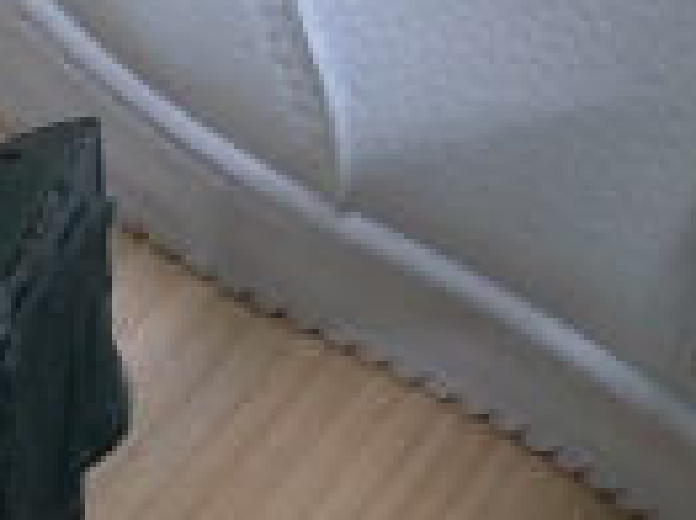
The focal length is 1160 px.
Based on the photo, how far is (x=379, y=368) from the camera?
15.9 cm

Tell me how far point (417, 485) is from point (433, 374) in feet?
0.050

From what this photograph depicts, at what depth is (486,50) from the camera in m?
0.117

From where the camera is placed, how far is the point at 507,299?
5.19 inches

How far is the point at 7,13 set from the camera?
13.7 cm

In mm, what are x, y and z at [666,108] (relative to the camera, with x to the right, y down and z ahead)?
(27, -13, 99)

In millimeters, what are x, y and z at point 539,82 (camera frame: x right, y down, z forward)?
(19, -18, 116)

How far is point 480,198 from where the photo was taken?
0.409ft

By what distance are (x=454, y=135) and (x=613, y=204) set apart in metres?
0.021

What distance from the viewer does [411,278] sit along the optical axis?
135 millimetres

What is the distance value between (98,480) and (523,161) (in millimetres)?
66

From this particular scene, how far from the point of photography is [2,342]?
2.89 inches

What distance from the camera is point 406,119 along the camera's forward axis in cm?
12.3

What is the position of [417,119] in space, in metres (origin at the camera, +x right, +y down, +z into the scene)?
(0.007, -0.015, 0.123)

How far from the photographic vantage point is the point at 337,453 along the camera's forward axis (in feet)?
0.504

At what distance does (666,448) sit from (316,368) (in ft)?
0.165
